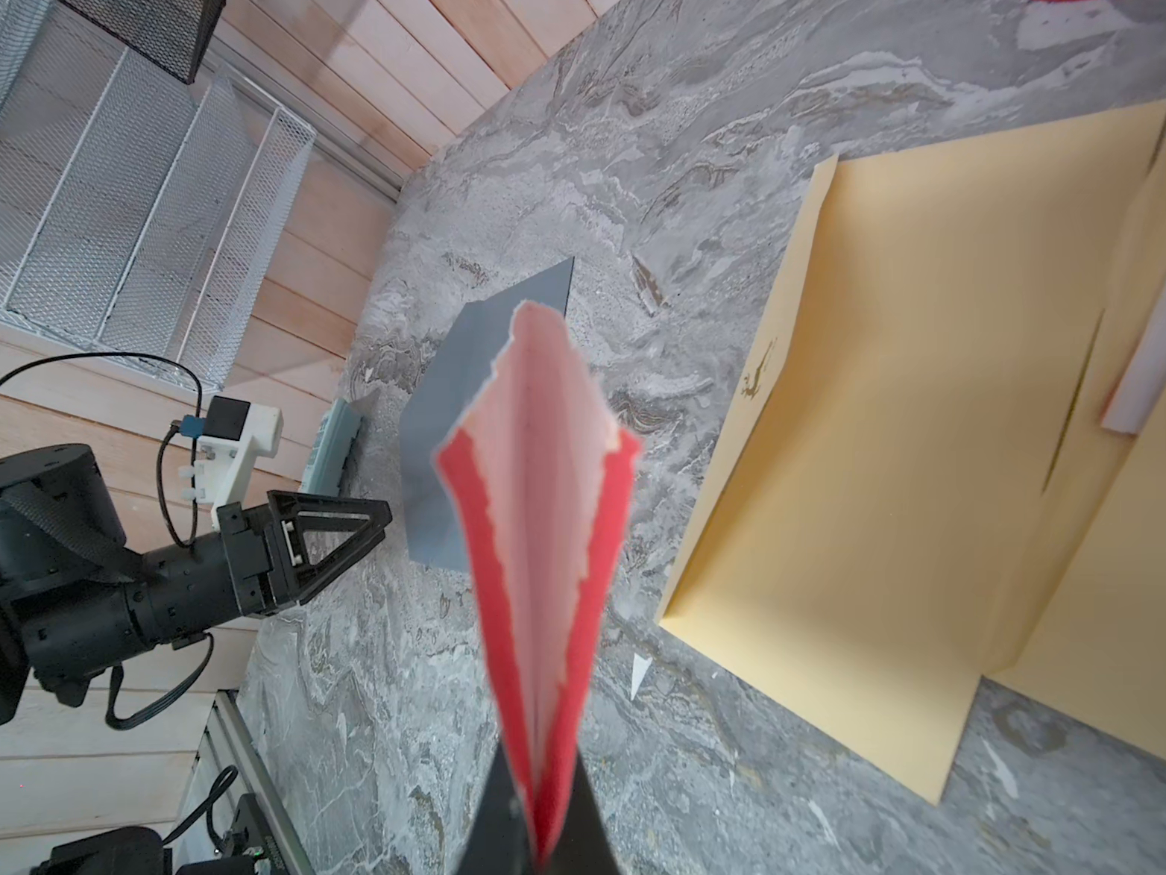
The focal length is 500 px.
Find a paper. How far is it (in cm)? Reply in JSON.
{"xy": [864, 512], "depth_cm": 18.9}
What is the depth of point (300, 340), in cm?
72.2
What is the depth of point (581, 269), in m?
0.368
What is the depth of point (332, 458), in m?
0.567
